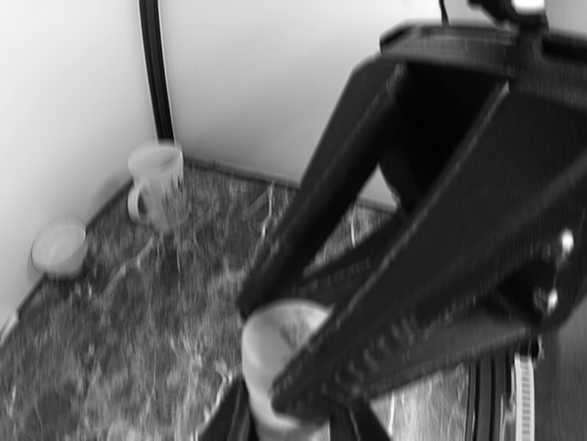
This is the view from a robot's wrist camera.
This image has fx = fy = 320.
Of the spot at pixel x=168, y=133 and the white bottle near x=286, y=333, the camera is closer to the white bottle near x=286, y=333.
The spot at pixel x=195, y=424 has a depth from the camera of 32 cm.
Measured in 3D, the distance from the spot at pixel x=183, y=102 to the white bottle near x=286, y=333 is 72 cm.
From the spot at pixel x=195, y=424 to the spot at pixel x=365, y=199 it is 57 cm.
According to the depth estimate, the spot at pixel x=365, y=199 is 70 cm from the camera.
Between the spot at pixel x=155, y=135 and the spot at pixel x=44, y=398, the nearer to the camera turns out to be the spot at pixel x=44, y=398.
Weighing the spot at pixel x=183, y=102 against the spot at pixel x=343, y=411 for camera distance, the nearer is the spot at pixel x=343, y=411.
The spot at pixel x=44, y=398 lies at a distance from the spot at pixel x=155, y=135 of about 63 cm.
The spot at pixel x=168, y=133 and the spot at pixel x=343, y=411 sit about 79 cm from each other.
